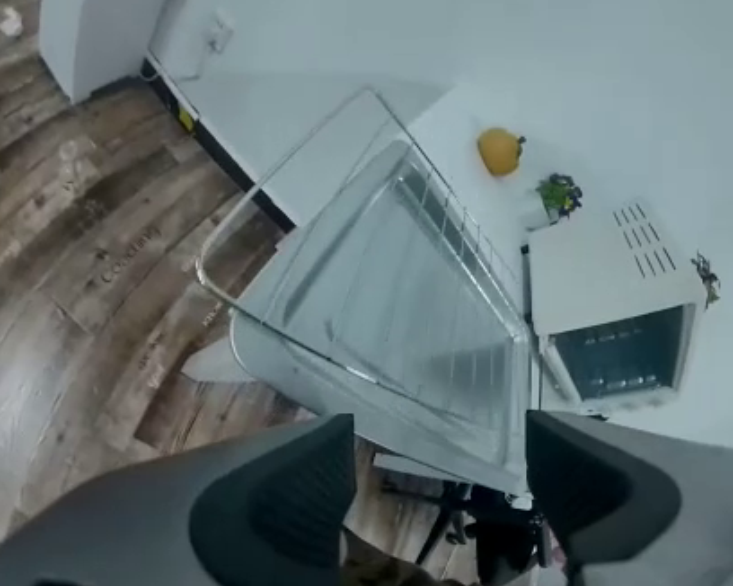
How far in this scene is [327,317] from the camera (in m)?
0.161

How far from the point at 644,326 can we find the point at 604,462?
2.407 feet

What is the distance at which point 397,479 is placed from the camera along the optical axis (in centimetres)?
103.4

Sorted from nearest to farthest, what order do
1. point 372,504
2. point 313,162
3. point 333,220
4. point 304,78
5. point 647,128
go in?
point 333,220 → point 647,128 → point 304,78 → point 313,162 → point 372,504

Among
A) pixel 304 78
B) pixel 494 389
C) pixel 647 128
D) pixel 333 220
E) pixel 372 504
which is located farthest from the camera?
pixel 372 504

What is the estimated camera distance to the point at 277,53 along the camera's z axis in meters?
0.544

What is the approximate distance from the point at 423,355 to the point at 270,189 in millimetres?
838

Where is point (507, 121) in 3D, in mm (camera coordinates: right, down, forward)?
(281, -374, 464)

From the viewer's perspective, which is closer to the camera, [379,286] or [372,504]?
[379,286]

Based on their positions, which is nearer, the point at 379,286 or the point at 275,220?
the point at 379,286

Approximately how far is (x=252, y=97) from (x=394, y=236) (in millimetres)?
739

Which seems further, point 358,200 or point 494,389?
point 494,389

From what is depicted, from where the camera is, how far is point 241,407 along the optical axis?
775 millimetres

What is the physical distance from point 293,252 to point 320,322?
0.137ft

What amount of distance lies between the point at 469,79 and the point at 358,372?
594 mm

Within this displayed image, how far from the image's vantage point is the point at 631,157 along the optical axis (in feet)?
1.222

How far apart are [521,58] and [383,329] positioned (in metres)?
0.578

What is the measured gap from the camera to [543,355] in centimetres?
34.3

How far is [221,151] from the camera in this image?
825 millimetres

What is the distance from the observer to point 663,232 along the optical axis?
247mm

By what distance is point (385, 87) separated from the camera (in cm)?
52.2

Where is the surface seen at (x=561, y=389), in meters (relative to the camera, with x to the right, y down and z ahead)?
(0.364, 0.195, 0.419)

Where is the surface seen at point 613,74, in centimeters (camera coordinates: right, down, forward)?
(44.2, -43.6, 29.0)
